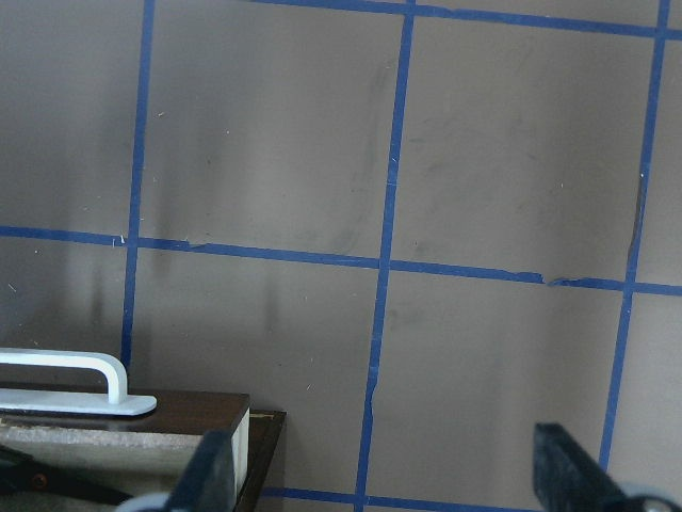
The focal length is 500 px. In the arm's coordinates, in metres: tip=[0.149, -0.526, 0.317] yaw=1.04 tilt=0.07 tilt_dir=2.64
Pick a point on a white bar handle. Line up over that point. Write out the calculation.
White bar handle: pixel (104, 363)
Where the gripper would land: (359, 306)
Offset right in the image ~ -0.190 m
Offset up in the image ~ -0.021 m
Image right, in the arm's axes = (cos(yaw), sin(yaw)) = (cos(1.04), sin(1.04)) = (0.506, 0.862)
Image up, in the arm's axes = (-sin(yaw), cos(yaw)) = (-0.862, 0.506)
Move = offset right * image right + offset up * image up = -0.190 * (0.506, 0.862) + (-0.021) * (-0.862, 0.506) = (-0.078, -0.174) m
Goal = tip + move = (0.149, -0.526) + (-0.078, -0.174) = (0.071, -0.700) m
Length of the move = sqrt((-0.078)**2 + (-0.174)**2) = 0.191 m
Lined up before moving (within 0.02 m)? 0.191 >= 0.02, so no
